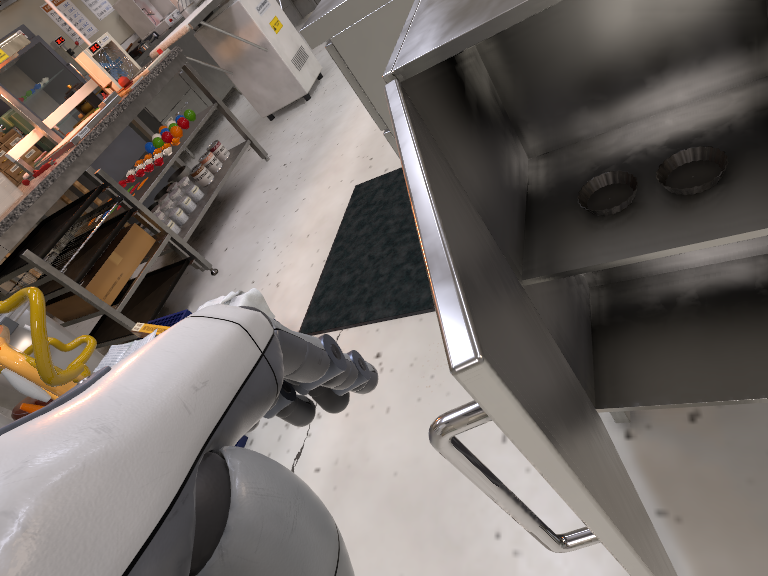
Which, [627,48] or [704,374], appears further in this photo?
[704,374]

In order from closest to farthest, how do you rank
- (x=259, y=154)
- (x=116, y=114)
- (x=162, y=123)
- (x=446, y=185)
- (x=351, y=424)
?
(x=446, y=185) < (x=351, y=424) < (x=116, y=114) < (x=259, y=154) < (x=162, y=123)

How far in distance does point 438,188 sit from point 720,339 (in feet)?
2.63

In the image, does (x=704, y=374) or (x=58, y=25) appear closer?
(x=704, y=374)

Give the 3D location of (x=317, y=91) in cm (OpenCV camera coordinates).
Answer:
(-51.5, -152.2, 380.7)

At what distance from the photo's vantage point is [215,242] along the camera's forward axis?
2.96 meters

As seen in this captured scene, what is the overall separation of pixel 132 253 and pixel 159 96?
105.87 inches

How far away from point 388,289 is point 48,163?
1.76m

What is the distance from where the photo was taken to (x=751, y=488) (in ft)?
2.72

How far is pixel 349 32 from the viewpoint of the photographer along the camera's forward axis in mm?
809

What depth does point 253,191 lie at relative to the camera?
3.16 meters

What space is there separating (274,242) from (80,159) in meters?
0.96

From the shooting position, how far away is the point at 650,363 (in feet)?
3.08

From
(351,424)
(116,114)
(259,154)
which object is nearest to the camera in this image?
(351,424)

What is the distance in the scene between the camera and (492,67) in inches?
30.96

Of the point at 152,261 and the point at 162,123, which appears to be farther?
the point at 162,123

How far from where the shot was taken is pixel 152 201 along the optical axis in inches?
169.35

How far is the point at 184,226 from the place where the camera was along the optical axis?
9.279 feet

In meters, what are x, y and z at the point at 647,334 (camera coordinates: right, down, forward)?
(0.525, 0.093, 0.979)

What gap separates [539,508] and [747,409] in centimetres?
42.9

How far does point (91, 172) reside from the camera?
2.34 meters

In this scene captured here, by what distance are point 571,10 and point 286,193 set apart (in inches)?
89.98

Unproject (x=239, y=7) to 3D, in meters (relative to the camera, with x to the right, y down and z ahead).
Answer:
(-0.976, -1.895, 3.321)
